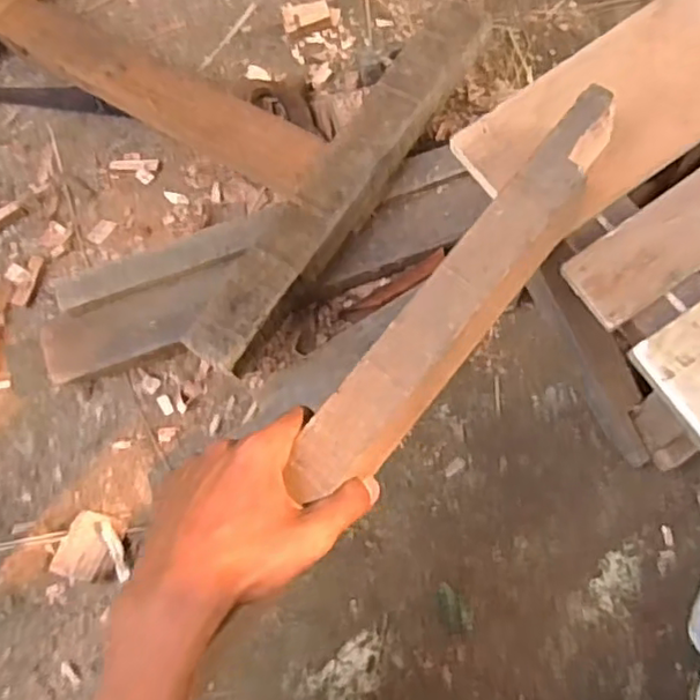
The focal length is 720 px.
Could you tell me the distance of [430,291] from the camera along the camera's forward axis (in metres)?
0.429

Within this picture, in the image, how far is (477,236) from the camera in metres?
0.435

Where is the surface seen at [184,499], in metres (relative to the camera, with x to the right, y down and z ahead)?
(-0.084, 0.076, 0.389)

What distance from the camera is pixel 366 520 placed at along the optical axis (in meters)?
0.708

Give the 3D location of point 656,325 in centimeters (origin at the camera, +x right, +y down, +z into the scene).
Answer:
(21.5, -1.8, 48.0)

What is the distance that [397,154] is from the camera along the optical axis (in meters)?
0.695

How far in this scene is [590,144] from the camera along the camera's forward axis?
1.527 feet

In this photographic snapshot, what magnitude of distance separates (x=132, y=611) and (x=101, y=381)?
458 mm

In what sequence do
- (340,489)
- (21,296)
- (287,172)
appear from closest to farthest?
(340,489), (287,172), (21,296)

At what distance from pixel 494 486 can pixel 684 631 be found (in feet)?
0.694

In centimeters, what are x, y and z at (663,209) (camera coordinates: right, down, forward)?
(22.4, -10.0, 48.5)

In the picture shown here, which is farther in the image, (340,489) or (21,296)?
(21,296)

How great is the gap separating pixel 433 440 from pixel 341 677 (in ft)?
0.757

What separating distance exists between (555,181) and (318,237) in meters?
0.280

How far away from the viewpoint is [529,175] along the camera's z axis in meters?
0.440

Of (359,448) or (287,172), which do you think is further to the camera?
(287,172)

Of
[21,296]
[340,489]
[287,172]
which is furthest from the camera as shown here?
[21,296]

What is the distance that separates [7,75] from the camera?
891mm

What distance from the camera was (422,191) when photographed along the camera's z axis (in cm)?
73.7

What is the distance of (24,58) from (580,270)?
0.724 meters

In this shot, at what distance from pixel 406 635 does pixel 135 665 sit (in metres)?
0.389

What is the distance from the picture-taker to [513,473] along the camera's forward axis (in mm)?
704

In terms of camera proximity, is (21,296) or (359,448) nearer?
(359,448)
